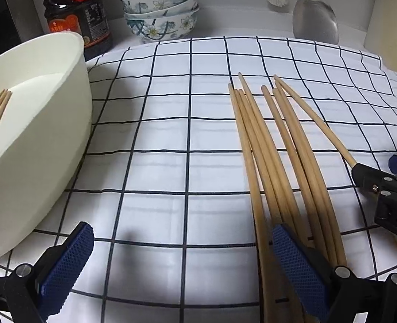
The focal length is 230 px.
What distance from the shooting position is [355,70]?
0.864 feet

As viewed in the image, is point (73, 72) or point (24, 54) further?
point (24, 54)

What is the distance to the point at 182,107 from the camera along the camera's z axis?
21.7 centimetres

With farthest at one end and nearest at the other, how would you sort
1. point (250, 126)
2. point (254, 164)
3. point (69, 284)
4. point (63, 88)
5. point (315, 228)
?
1. point (250, 126)
2. point (254, 164)
3. point (315, 228)
4. point (63, 88)
5. point (69, 284)

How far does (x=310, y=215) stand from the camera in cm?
14.3

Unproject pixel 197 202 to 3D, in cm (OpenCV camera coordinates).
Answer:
(0.0, 2.8, 15.5)

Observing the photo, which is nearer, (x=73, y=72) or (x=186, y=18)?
(x=73, y=72)

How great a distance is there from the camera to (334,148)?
7.21 inches

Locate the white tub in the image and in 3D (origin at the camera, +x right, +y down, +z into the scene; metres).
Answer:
[38, 151], at (-0.093, -0.006, 0.106)

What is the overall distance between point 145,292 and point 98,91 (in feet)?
0.723

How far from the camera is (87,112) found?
167 millimetres

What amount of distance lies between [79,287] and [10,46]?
433 millimetres

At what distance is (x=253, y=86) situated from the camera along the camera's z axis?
23.8cm

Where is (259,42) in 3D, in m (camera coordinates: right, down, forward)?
(0.088, -0.166, 0.275)

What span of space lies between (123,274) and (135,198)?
0.182 ft

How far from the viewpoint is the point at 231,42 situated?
0.274 meters

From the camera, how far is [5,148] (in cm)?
8.1

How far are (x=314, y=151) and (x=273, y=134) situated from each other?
0.133 ft
